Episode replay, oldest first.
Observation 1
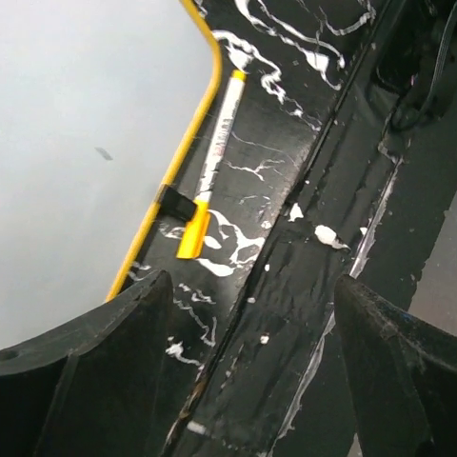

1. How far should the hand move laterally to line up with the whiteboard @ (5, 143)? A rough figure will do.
4 in to the left.
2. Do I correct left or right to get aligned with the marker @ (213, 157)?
Left.
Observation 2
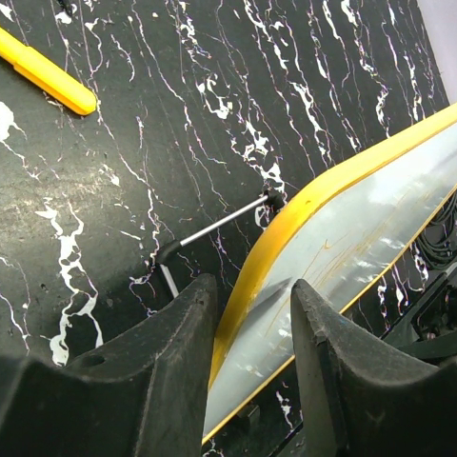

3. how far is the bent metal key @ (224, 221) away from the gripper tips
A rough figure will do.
About 10 in.
